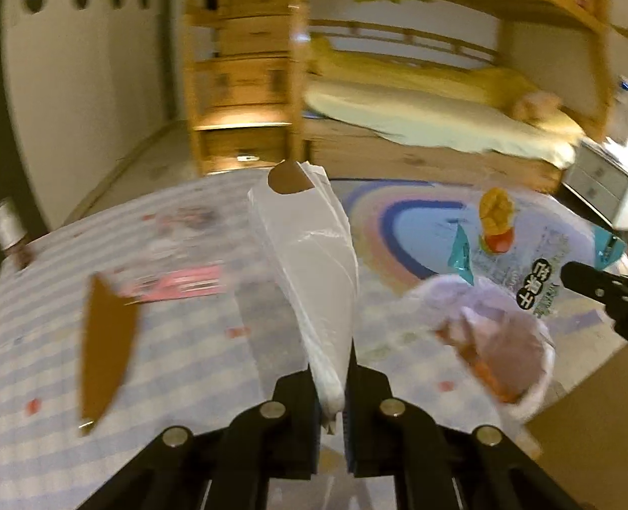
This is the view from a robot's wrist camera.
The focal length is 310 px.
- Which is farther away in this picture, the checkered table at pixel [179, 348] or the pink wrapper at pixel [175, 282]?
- Looks like the pink wrapper.
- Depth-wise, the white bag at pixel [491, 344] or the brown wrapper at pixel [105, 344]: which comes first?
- The brown wrapper, I think.
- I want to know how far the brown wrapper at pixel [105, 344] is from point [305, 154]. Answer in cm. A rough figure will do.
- Straight line: 122 cm.
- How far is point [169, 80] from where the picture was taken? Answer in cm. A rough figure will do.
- 203 cm.
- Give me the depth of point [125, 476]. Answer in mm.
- 44 mm, roughly.
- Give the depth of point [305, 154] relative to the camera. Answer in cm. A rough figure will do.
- It's 130 cm away.
